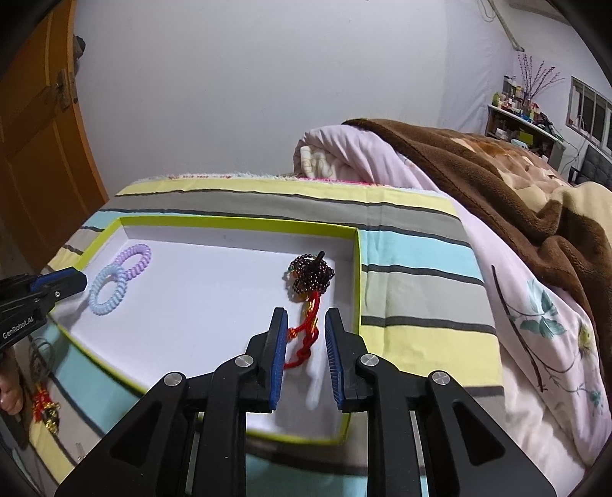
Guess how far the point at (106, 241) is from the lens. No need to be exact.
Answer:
202 millimetres
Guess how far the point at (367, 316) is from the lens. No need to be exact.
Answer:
158 millimetres
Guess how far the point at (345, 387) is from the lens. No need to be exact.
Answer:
69 millimetres
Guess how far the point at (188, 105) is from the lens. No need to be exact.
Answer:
849 millimetres
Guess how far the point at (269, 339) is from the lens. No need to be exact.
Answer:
91 millimetres
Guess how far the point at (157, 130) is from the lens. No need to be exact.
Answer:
872 millimetres
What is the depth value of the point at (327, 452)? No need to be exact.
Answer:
94 millimetres
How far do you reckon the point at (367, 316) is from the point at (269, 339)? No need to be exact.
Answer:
89 millimetres
